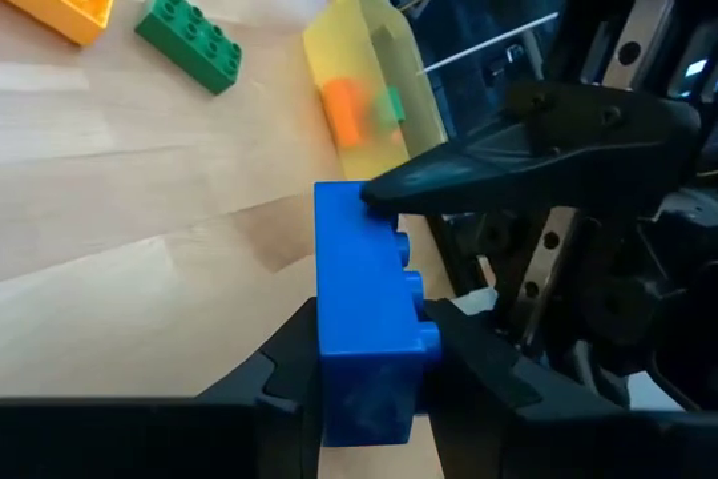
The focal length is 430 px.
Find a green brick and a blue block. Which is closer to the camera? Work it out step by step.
Green brick: pixel (176, 28), depth: about 25.5 cm
Blue block: pixel (379, 346), depth: about 7.7 cm
Depths: 7.7 < 25.5
Answer: blue block
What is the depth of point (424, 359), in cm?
7.9
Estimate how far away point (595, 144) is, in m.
0.116
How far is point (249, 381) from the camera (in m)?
0.064
